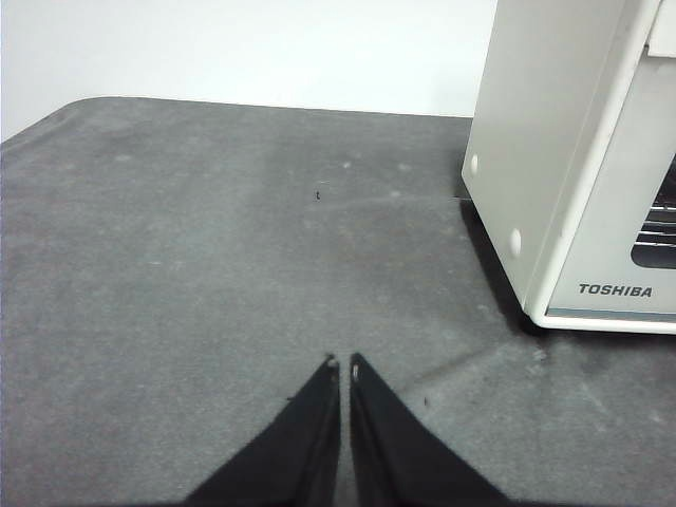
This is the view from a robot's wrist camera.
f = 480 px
The camera is separated from pixel 275,268 by 35 cm.
Of pixel 278,187 and pixel 417,64, the one nearer the lens is pixel 278,187.
Going straight from pixel 657,254 to pixel 278,187 covers 32 cm.
